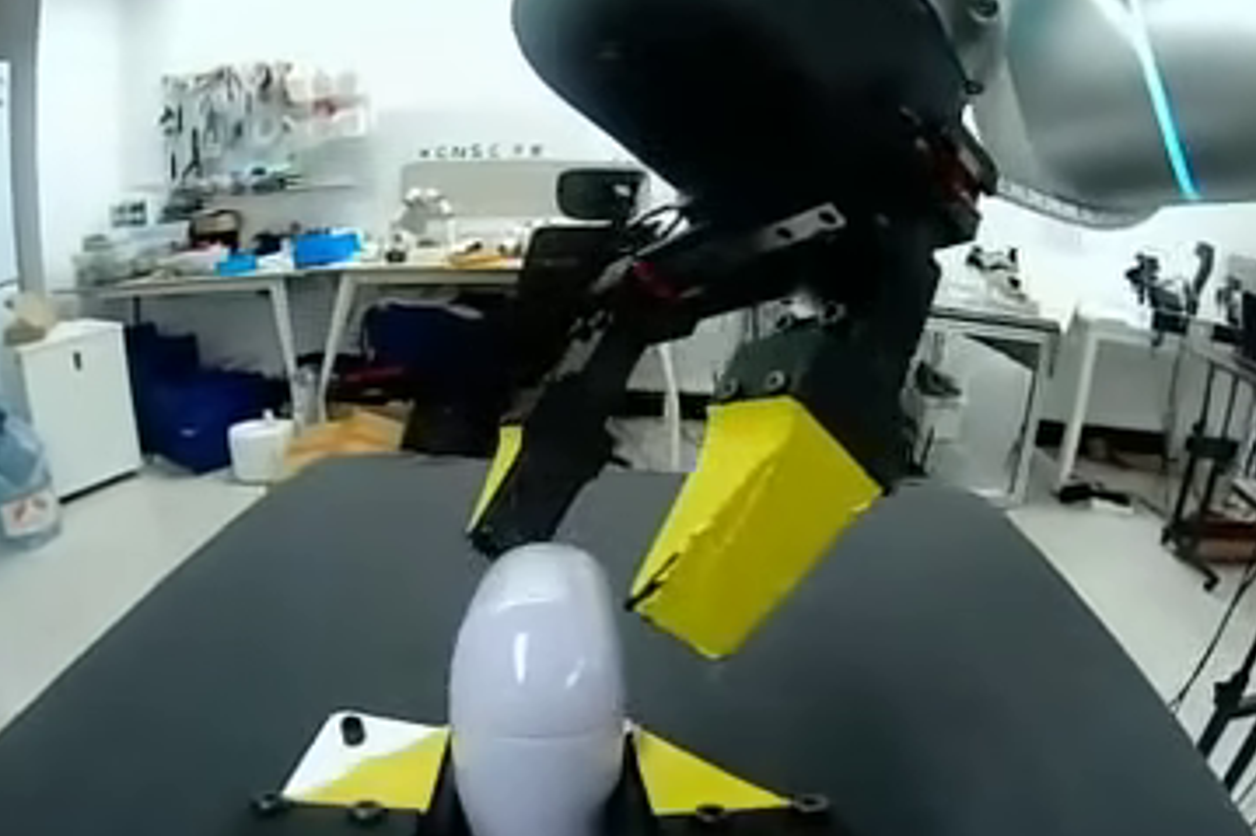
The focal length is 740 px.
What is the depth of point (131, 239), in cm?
284.5
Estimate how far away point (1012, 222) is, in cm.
244.9
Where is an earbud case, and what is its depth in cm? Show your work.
Pixel: (537, 690)
Edges: (449, 725), (624, 725)
Apparent span = 624 - 449 = 175 px
Actual span ≈ 2.2 cm
Distance from the camera = focal length × actual span / apparent span = 740 × 2.2 / 175 = 9.3 cm
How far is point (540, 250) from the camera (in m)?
2.009
